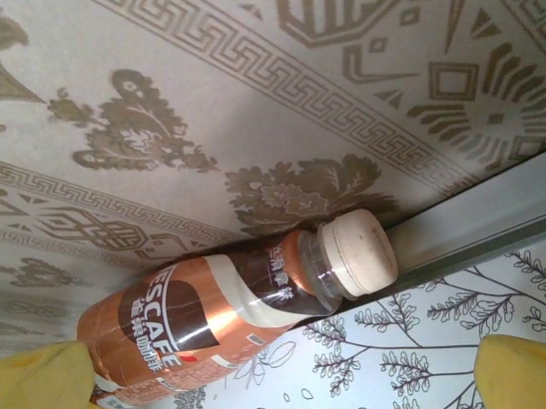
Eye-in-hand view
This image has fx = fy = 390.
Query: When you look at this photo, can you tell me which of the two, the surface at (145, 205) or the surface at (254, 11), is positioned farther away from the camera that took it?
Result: the surface at (145, 205)
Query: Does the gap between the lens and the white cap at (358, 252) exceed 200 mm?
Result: no
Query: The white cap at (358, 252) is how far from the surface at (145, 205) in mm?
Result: 85 mm
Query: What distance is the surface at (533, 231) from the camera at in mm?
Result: 110 mm
